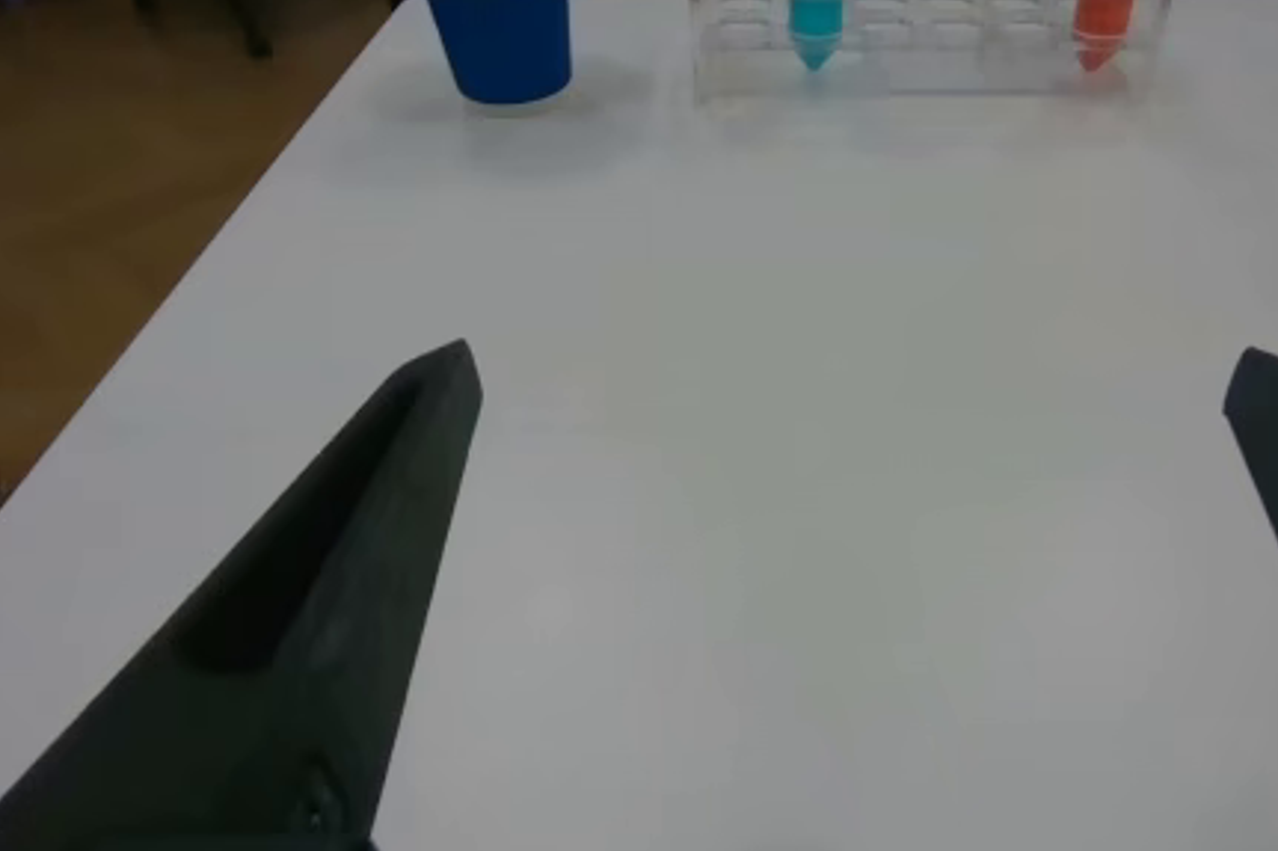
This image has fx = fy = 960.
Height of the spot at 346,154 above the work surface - 0 mm.
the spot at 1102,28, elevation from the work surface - 35 mm.
